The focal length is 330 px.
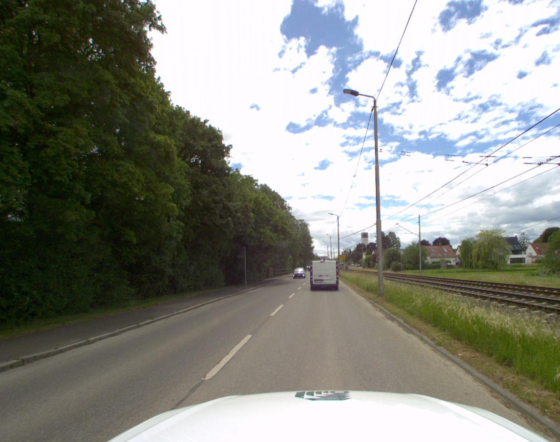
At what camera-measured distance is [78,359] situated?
20.6 feet

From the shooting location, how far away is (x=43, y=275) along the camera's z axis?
12267mm

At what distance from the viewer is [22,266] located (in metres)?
11.6

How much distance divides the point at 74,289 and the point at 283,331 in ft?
31.3

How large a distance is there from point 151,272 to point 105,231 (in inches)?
238

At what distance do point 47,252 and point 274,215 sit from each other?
2378 centimetres

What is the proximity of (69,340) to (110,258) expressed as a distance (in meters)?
8.23

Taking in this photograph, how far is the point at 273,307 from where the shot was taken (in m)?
12.8

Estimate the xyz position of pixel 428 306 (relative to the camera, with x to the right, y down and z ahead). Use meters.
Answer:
(3.67, 2.08, 7.66)

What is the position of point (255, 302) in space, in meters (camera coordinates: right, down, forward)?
(-1.10, 3.74, 15.36)

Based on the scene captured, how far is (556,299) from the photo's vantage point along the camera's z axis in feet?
35.1

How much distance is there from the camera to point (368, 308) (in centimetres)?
1167

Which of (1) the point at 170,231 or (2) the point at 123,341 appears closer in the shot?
(2) the point at 123,341

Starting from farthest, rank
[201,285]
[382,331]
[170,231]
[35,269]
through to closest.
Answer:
1. [201,285]
2. [170,231]
3. [35,269]
4. [382,331]

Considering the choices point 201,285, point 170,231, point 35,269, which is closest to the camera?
point 35,269

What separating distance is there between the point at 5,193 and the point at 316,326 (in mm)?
7882

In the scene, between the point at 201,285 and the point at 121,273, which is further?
the point at 201,285

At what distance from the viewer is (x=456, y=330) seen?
6185mm

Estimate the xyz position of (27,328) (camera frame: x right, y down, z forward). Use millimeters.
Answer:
(-7698, 3319, 10847)

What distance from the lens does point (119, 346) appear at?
7.28 m

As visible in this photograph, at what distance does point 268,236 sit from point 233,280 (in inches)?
285

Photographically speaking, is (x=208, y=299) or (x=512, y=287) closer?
(x=208, y=299)

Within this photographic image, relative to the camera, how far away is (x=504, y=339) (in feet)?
15.0
